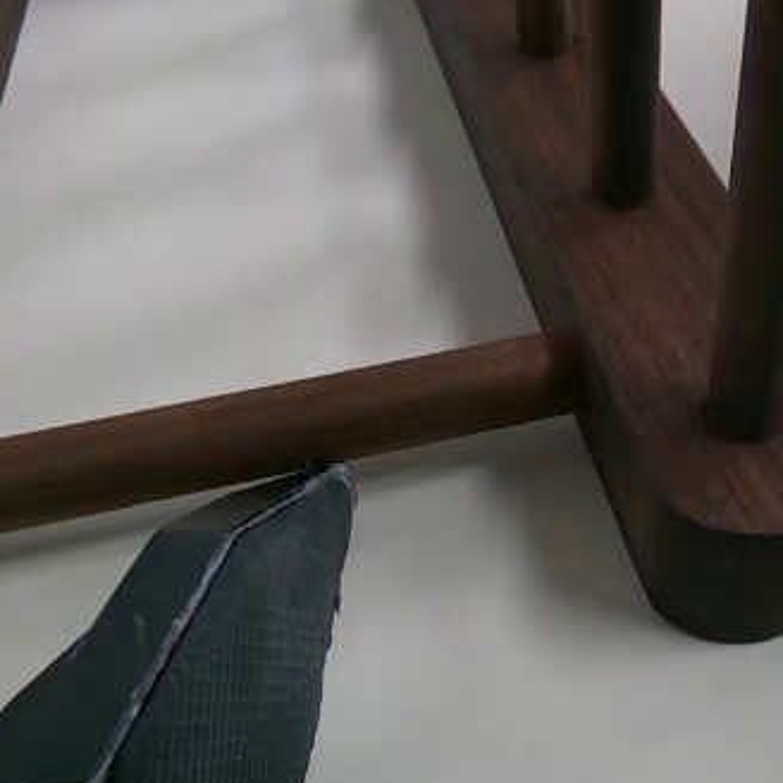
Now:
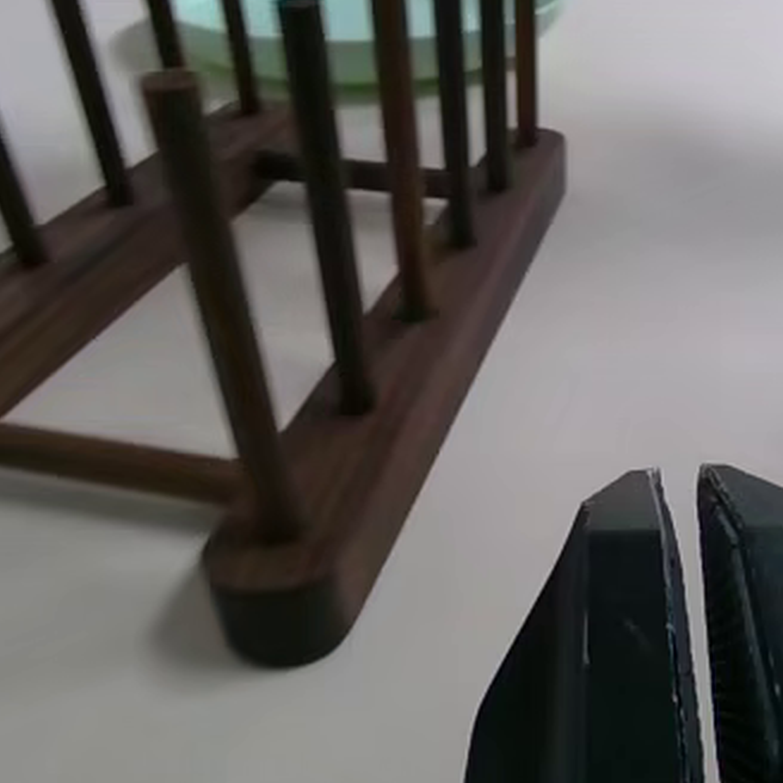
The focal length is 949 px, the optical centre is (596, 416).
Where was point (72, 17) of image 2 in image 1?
out of view
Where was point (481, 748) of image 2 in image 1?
on the gripper
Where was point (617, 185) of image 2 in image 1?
out of view
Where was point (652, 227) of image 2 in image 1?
out of view
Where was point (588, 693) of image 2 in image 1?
on the gripper
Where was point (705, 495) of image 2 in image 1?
on the gripper
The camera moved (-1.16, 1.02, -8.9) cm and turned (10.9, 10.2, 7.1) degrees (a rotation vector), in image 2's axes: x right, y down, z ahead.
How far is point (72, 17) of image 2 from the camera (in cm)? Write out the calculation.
Same point in image 1: out of view, so can't triangulate
Depth by eye: about 25.4 cm
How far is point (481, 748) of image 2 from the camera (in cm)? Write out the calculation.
Same point in image 1: it moves with the camera, so can't triangulate
Depth by eye: about 6.7 cm
